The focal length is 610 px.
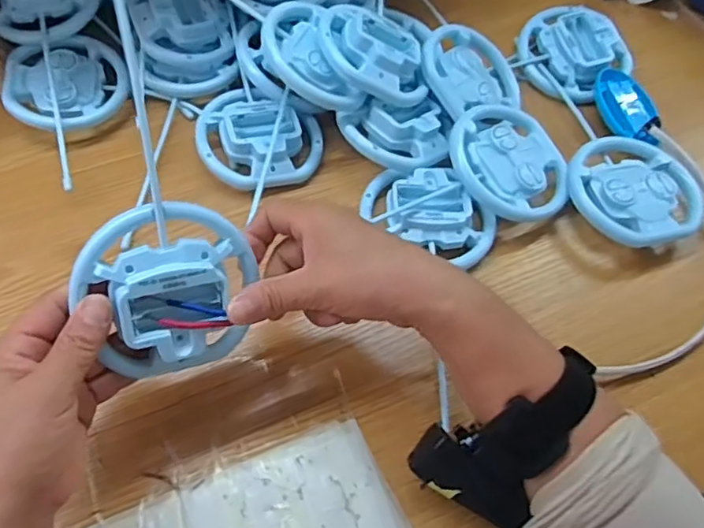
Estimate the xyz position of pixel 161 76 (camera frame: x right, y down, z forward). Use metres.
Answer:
(-0.170, -0.167, 0.536)

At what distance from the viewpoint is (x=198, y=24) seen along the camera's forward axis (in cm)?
51.9

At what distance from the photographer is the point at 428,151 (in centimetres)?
50.4

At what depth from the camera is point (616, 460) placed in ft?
1.039

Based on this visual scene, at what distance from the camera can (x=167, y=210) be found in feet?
1.072

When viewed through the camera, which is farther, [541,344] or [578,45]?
[578,45]

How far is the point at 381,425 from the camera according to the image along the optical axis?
408mm

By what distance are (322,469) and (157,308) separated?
0.150m

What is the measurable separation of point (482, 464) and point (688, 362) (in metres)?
0.199

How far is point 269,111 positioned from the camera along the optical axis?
500mm

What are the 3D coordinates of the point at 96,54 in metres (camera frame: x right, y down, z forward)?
(-0.228, -0.187, 0.532)

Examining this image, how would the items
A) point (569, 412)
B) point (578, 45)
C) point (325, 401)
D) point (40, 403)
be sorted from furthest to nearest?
point (578, 45) > point (325, 401) > point (569, 412) > point (40, 403)

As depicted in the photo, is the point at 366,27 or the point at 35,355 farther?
the point at 366,27

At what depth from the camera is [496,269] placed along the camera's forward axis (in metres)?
0.484

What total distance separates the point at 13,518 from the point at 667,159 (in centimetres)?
51.7

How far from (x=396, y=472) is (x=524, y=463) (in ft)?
0.309

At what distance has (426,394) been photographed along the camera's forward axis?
41.9 centimetres

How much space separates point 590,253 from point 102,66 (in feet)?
1.472

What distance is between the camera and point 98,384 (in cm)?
34.9

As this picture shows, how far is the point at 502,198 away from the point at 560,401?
19.0 centimetres

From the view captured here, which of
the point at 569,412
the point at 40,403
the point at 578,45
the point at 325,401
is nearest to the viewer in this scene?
the point at 40,403

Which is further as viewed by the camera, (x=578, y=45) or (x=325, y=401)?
(x=578, y=45)

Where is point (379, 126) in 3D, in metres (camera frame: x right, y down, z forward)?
(0.022, -0.110, 0.493)
